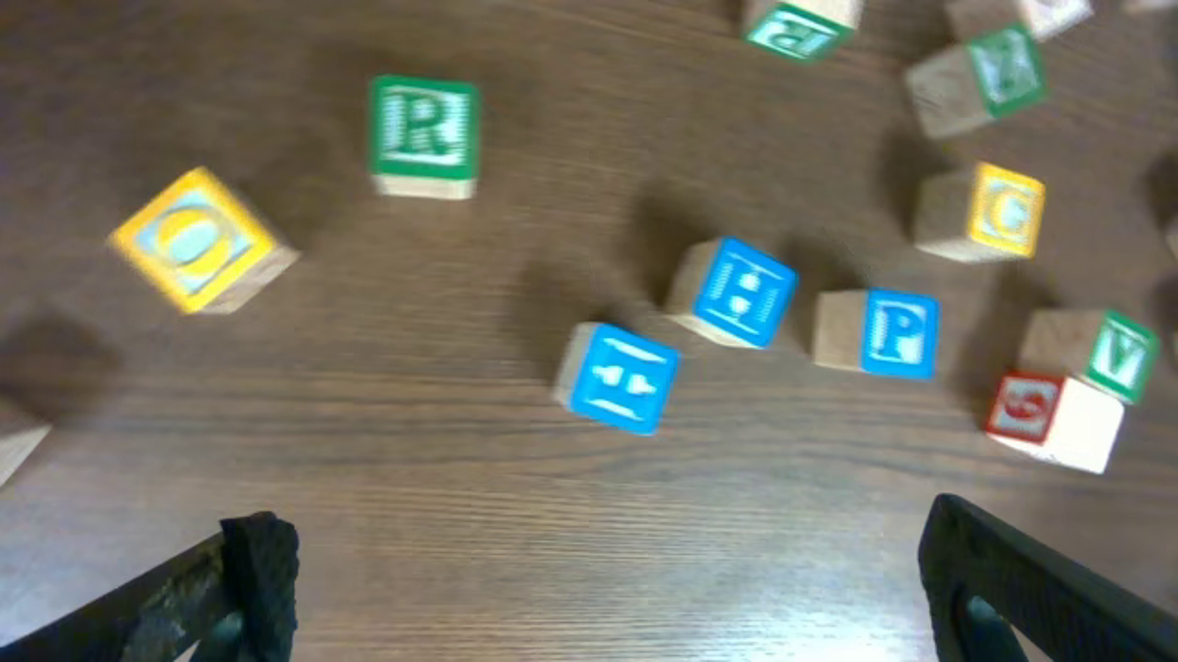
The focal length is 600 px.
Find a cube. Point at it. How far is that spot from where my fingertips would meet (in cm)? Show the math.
Where the fingertips would meet: at (583, 543), depth ≈ 9.5 cm
Cube: at (197, 241), depth ≈ 16.9 cm
Ahead = object depth - fingertip depth = 16.9 - 9.5 = 7.4 cm
Right of the fingertips ≈ -11.0 cm
Down from the fingertips ≈ -5.9 cm
Total distance = √(ahead² + right² + down²) = √(7.4² + (-11.0)² + (-5.9)²) = 14.5 cm
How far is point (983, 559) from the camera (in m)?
0.08
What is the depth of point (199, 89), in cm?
19.5
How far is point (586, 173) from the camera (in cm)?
22.4
